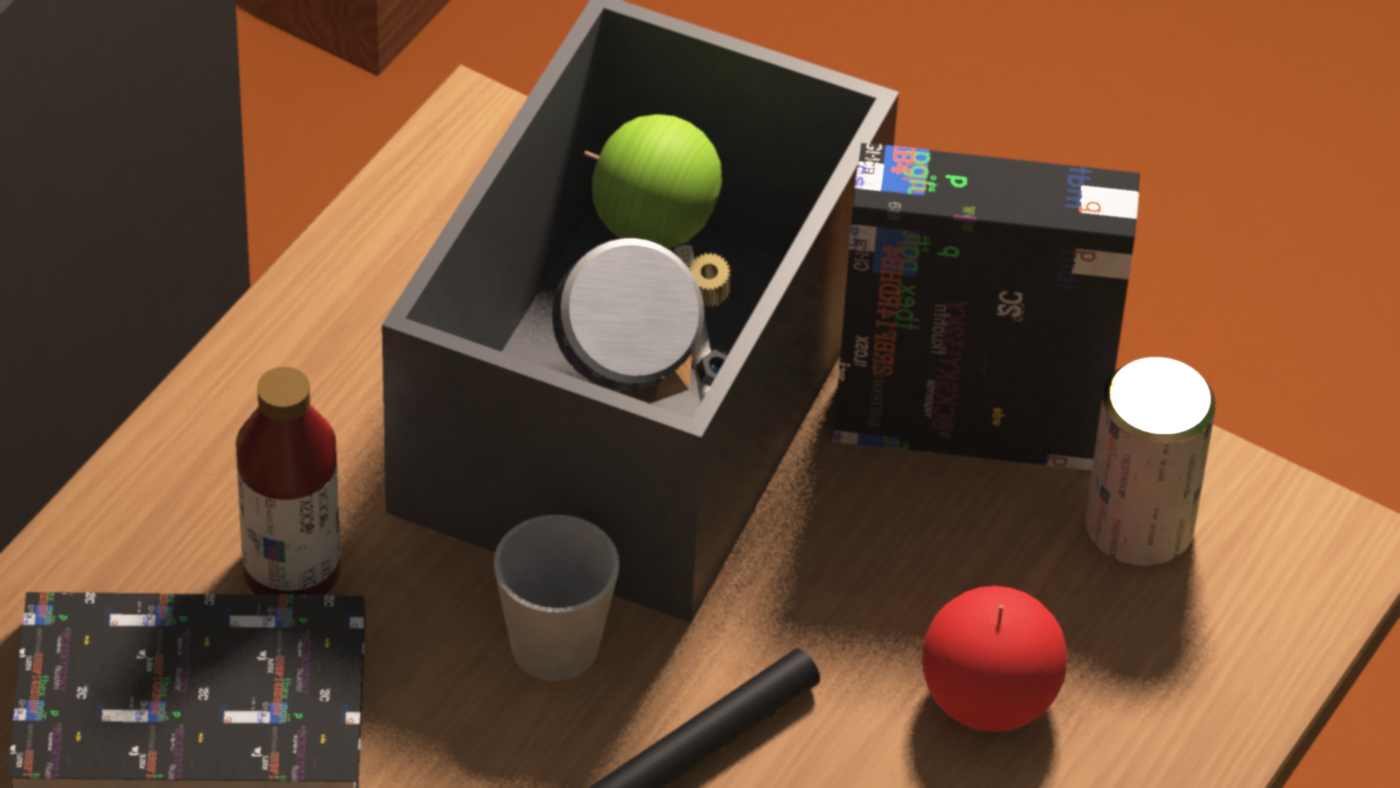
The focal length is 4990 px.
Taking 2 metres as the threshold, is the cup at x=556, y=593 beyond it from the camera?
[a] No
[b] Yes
b

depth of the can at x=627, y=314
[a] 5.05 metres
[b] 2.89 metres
b

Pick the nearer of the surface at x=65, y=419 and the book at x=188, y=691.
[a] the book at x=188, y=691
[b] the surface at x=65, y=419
a

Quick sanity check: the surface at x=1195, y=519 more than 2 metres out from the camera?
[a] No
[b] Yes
b

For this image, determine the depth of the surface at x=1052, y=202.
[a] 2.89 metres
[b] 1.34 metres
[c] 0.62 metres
a

